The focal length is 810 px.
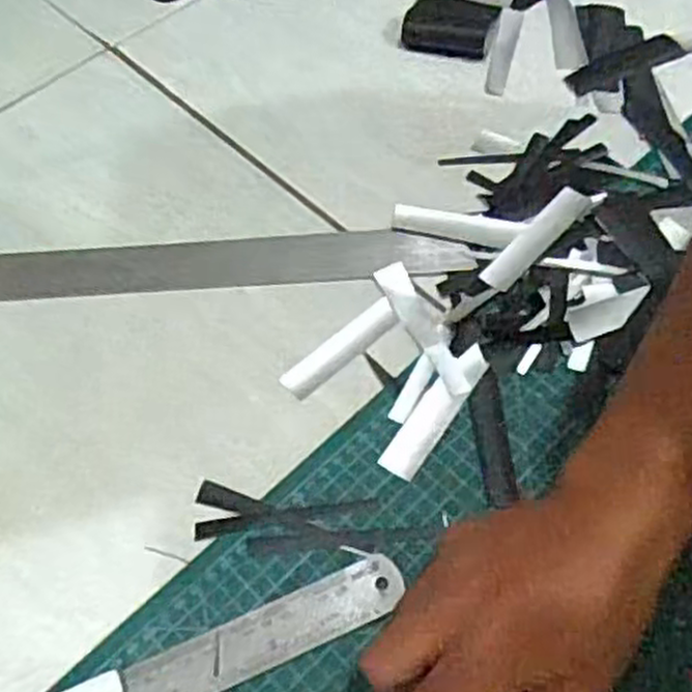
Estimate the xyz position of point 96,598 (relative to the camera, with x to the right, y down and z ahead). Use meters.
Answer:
(-0.127, 0.128, 0.411)

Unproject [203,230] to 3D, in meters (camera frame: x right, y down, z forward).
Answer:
(-0.096, -0.078, 0.534)

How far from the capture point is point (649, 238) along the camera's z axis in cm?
52.4

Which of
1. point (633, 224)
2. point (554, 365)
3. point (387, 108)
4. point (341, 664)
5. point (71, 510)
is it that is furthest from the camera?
point (387, 108)

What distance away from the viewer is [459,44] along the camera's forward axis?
624 mm

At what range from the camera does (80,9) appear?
646 millimetres

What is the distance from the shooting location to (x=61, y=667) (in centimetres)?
39.4

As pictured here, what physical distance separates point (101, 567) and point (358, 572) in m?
0.134

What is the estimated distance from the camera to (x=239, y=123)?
587mm

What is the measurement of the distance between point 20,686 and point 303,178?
1.155ft

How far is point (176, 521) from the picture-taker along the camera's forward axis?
43.3 centimetres

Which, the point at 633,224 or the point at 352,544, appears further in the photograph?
the point at 633,224

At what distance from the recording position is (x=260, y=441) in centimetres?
45.7

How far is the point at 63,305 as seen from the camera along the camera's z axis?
504mm

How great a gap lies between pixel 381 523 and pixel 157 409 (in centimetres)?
14.7

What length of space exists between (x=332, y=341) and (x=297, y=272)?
0.185ft

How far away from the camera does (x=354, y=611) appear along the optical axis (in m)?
0.403

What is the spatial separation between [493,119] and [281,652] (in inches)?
15.45

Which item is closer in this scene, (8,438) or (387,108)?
(8,438)

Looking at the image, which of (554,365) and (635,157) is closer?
(554,365)

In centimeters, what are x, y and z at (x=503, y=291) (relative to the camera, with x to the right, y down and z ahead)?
(9.8, -3.4, 50.2)

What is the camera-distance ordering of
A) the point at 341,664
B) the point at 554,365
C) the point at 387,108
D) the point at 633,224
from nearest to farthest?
the point at 341,664 → the point at 554,365 → the point at 633,224 → the point at 387,108

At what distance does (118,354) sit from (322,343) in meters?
0.126
